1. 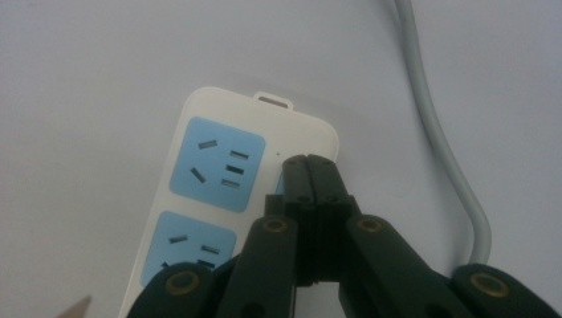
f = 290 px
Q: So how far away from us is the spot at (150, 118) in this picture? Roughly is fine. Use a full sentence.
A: The distance from the camera to the spot at (150, 118) is 15 cm.
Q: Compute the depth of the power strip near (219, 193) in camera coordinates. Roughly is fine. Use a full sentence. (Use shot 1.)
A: Seen from the camera, the power strip near (219, 193) lies at a depth of 12 cm.
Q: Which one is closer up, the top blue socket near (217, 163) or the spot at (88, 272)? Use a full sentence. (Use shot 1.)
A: The nearer to the camera, of the top blue socket near (217, 163) and the spot at (88, 272), is the top blue socket near (217, 163).
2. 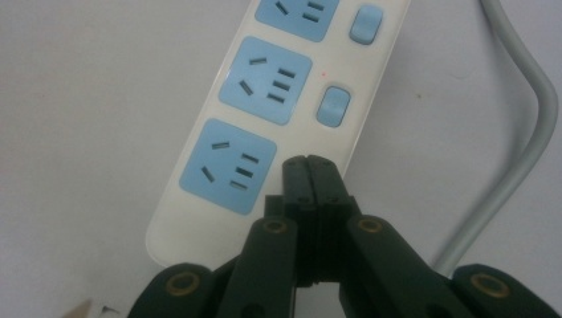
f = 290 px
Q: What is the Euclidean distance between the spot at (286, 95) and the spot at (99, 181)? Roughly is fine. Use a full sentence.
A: Taking depth into account, the spot at (286, 95) and the spot at (99, 181) are 11 cm apart.
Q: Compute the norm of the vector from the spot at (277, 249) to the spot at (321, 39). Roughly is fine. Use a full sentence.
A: The straight-line distance between the spot at (277, 249) and the spot at (321, 39) is 10 cm.
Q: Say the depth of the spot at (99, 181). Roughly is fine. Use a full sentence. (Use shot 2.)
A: The distance from the camera to the spot at (99, 181) is 15 cm.
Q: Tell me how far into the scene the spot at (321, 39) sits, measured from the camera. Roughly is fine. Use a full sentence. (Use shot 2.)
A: The range from the camera to the spot at (321, 39) is 13 cm.
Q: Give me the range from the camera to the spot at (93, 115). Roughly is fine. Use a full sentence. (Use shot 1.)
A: The camera is separated from the spot at (93, 115) by 15 cm.
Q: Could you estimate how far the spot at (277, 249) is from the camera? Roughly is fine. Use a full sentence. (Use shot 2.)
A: Relative to the camera, the spot at (277, 249) sits at a depth of 6 cm.
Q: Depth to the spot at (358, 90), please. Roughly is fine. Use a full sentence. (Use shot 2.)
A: The spot at (358, 90) appears at a camera distance of 13 cm.
